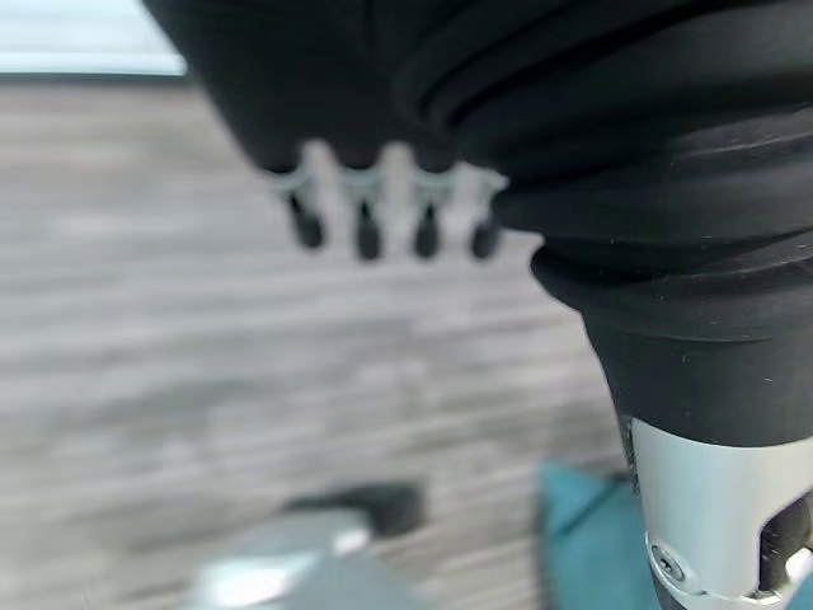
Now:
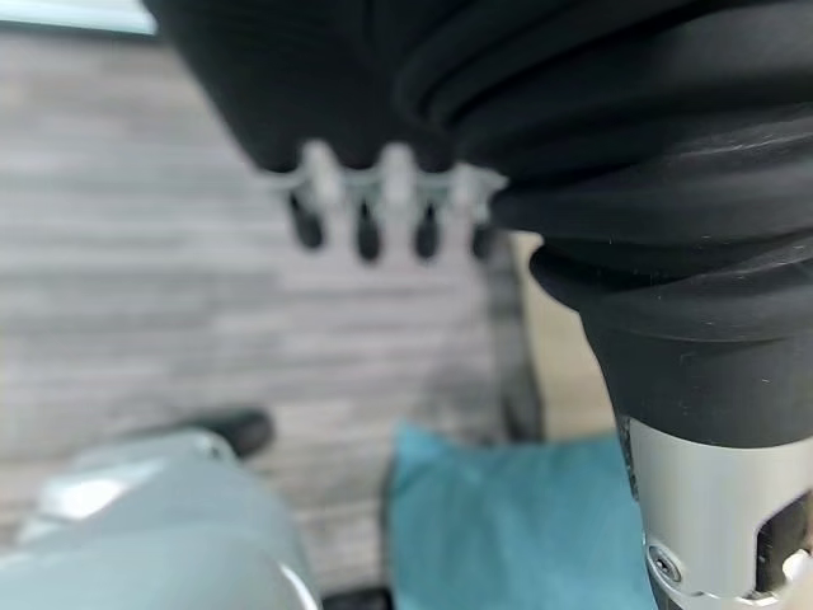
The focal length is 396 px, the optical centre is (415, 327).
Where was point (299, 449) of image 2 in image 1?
[454, 494]
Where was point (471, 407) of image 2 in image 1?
[604, 437]
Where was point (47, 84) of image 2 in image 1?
[158, 139]
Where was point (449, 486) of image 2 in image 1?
[628, 533]
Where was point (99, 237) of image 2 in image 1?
[240, 298]
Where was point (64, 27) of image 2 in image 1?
[161, 73]
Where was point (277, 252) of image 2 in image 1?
[403, 297]
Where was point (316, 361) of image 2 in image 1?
[456, 405]
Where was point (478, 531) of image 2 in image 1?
hidden
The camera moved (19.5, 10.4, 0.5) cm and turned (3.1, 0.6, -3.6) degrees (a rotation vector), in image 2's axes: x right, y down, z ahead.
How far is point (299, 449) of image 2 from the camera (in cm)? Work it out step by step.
In image 1: (454, 494)
Lens distortion: small
With the camera's turn undone = (454, 494) rotated by (-3.1, -0.6, 3.6) degrees = (439, 522)
Disparity in x = 439 - 299 = 140 px
Pixels from centre = 439 - 415 = 24 px
Depth = (focal length · move right - pixels from centre · move ahead) / disparity = (396 · 19.5 - 24 · 0.5) / 140 = (7722 - 12) / 140 = 7710 / 140 = 55.1 cm
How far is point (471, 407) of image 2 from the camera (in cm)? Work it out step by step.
In image 1: (604, 437)
Lens distortion: small
With the camera's turn undone = (604, 437) rotated by (-3.1, -0.6, 3.6) degrees = (594, 472)
Disparity in x = 594 - 471 = 123 px
Pixels from centre = 594 - 415 = 179 px
Depth = (focal length · move right - pixels from centre · move ahead) / disparity = (396 · 19.5 - 179 · 0.5) / 123 = (7722 - 89.5) / 123 = 7632.5 / 123 = 62.1 cm
